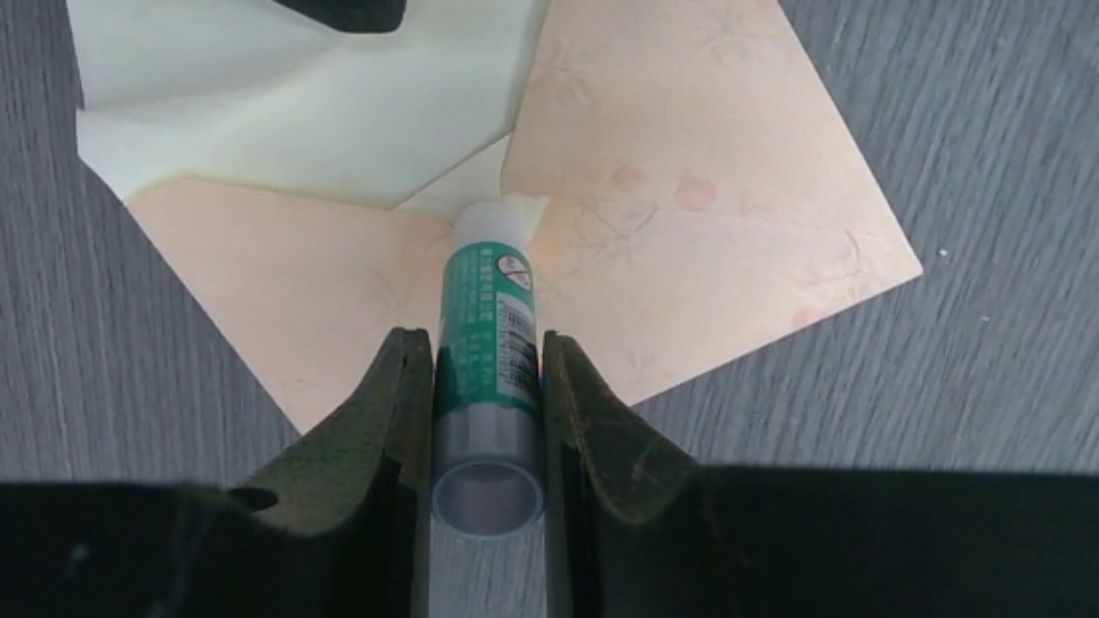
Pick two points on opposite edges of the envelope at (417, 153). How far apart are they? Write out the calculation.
Physical span ~ 16.8 cm
Endpoints: (138, 222), (806, 58)
Apparent span = sqrt((806 - 138)**2 + (222 - 58)**2) = 688 px
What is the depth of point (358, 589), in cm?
6.7
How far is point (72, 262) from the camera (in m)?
0.216
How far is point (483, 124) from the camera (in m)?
0.177
